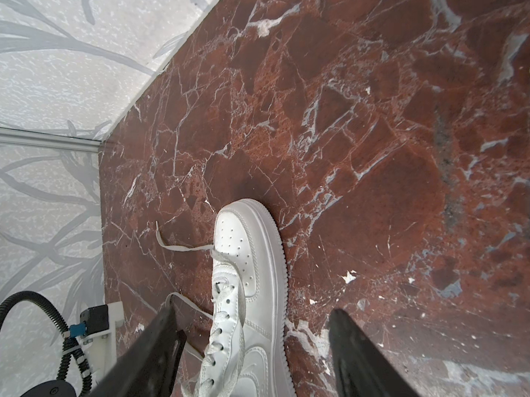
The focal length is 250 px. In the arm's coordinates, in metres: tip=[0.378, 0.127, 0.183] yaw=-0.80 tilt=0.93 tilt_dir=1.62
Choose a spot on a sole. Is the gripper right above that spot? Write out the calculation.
Sole: at (281, 300)
Where the gripper would land: (388, 251)
Offset right in the picture ~ -0.104 m
Offset up in the picture ~ -0.060 m
Picture right, in the arm's axes = (cos(yaw), sin(yaw)) = (cos(-0.80), sin(-0.80)) = (0.697, -0.717)
Picture up, in the arm's axes = (-sin(yaw), cos(yaw)) = (0.717, 0.697)
Move = offset right * picture right + offset up * picture up = -0.104 * (0.697, -0.717) + (-0.060) * (0.717, 0.697) = (-0.116, 0.033) m
Target = tip + move = (0.378, 0.127) + (-0.116, 0.033) = (0.262, 0.160) m
Length of the move = sqrt((-0.116)**2 + 0.033**2) = 0.121 m
Lined up (within 0.02 m)? 0.121 >= 0.02, so no
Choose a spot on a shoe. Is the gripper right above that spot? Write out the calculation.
Shoe: at (244, 366)
Where the gripper would land: (388, 251)
Offset right in the picture ~ -0.107 m
Offset up in the picture ~ -0.101 m
Picture right, in the arm's axes = (cos(yaw), sin(yaw)) = (cos(-0.80), sin(-0.80)) = (0.697, -0.717)
Picture up, in the arm's axes = (-sin(yaw), cos(yaw)) = (0.717, 0.697)
Move = offset right * picture right + offset up * picture up = -0.107 * (0.697, -0.717) + (-0.101) * (0.717, 0.697) = (-0.147, 0.006) m
Target = tip + move = (0.378, 0.127) + (-0.147, 0.006) = (0.231, 0.133) m
Length of the move = sqrt((-0.147)**2 + 0.006**2) = 0.147 m
Lined up (within 0.02 m)? 0.147 >= 0.02, so no
